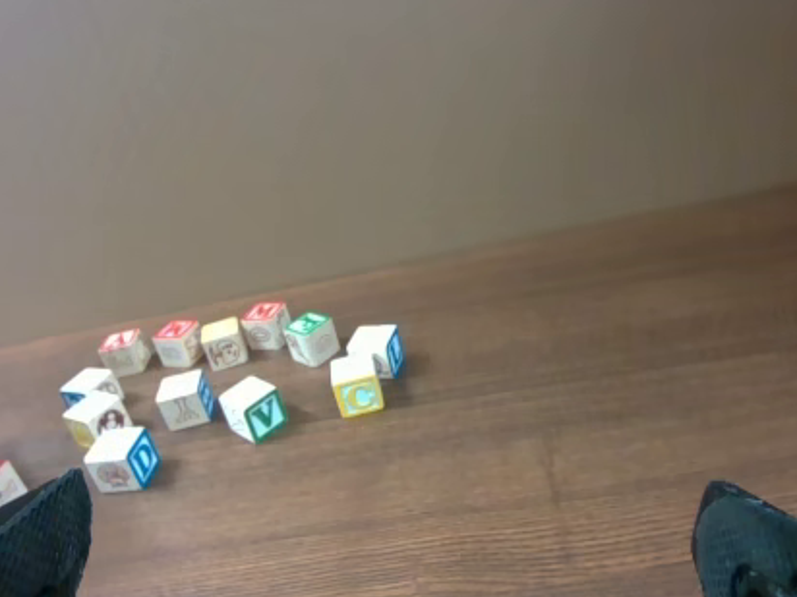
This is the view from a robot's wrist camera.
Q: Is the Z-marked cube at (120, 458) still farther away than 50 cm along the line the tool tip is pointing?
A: Nope
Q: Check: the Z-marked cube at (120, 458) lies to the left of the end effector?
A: Yep
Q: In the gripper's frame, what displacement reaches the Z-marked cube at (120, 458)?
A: 17.3 cm to the left, 19.5 cm down, 23.9 cm forward
